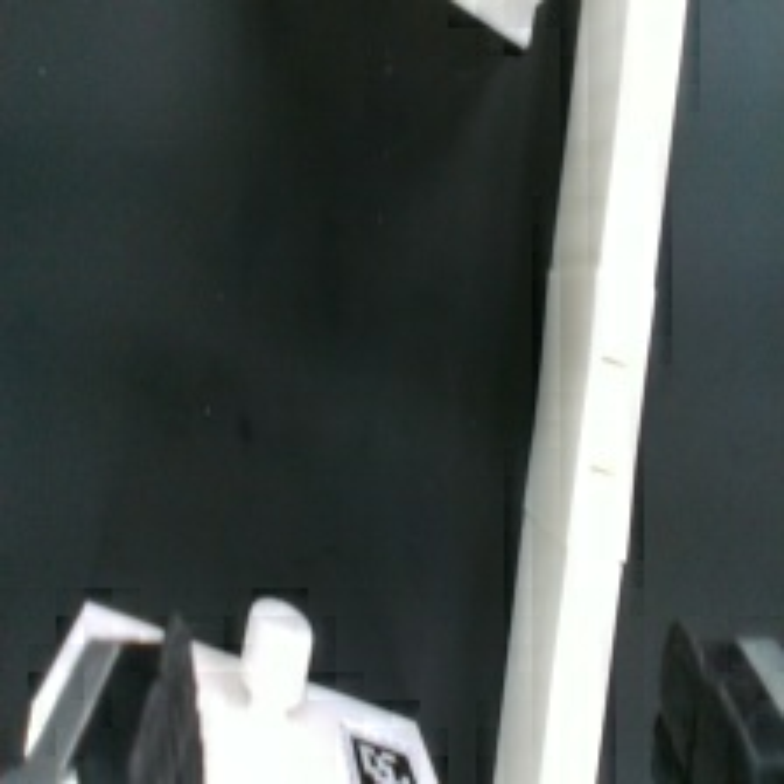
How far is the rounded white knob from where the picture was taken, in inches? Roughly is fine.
around 6 inches

